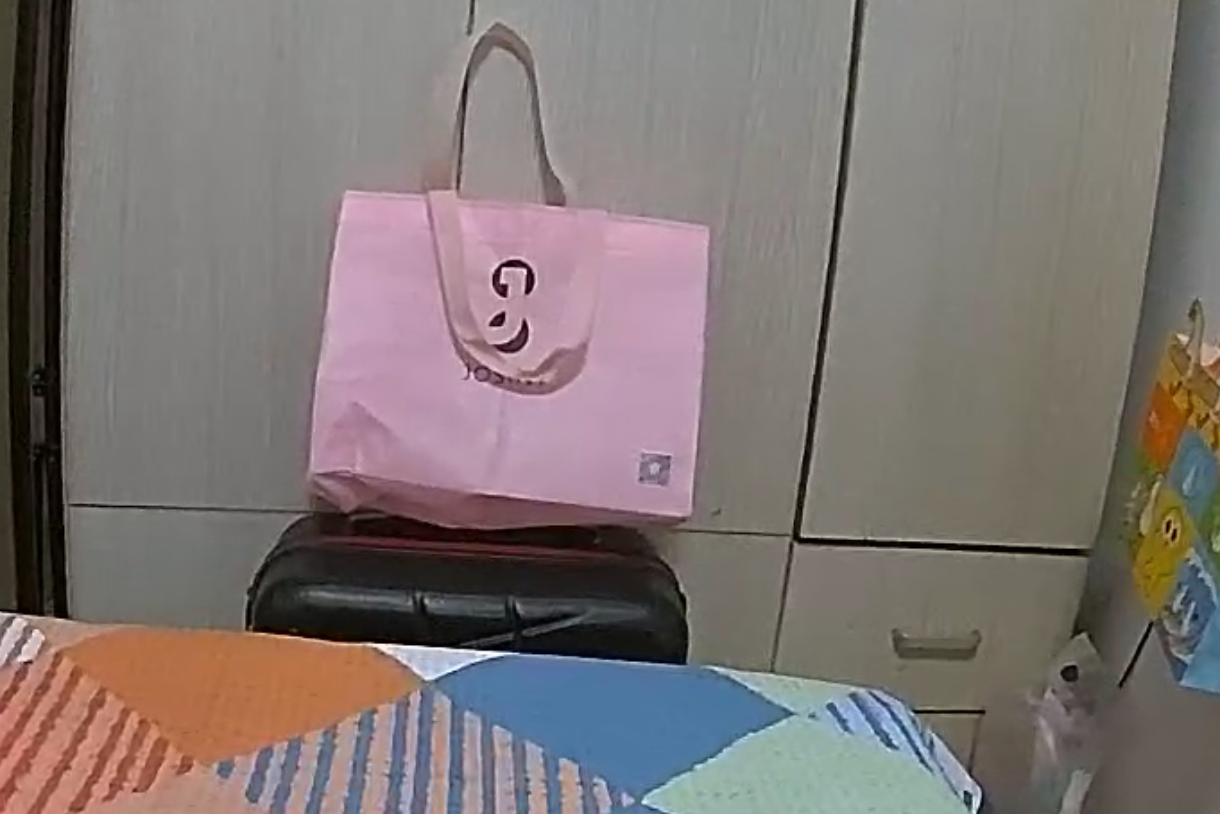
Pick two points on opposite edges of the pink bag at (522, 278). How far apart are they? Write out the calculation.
Physical size ≈ 31.5 cm
Edge pixels: (333, 263), (706, 293)
Size in pixels = sqrt((706 - 333)^2 + (293 - 263)^2) = 374 px
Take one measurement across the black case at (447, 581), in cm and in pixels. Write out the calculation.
Physical size ≈ 34.8 cm
Edge pixels: (260, 569), (682, 598)
Size in pixels = sqrt((682 - 260)^2 + (598 - 569)^2) = 423 px
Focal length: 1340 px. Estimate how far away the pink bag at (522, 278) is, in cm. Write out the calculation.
Distance from the camera = focal length * physical size / size in pixels = 1340 * 31.5 / 374 = 112.9 cm
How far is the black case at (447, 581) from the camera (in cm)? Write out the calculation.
Distance from the camera = focal length * physical size / size in pixels = 1340 * 34.8 / 423 = 110.2 cm
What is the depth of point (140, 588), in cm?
125.4
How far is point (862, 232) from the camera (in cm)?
120.5
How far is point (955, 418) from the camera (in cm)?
128.6
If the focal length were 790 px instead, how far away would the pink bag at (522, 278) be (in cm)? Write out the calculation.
Distance from the camera = focal length * physical size / size in pixels = 790 * 31.5 / 374 = 66.5 cm
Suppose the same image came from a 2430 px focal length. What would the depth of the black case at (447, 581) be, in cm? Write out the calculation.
Distance from the camera = focal length * physical size / size in pixels = 2430 * 34.8 / 423 = 199.9 cm
